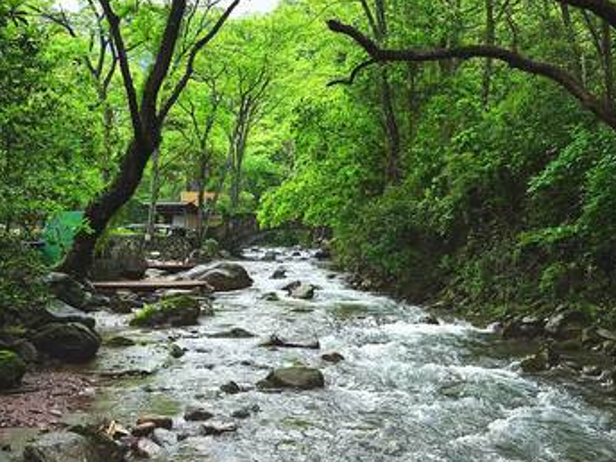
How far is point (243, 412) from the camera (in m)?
7.750
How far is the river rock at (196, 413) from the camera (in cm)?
748.0
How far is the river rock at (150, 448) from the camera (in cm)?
634.8
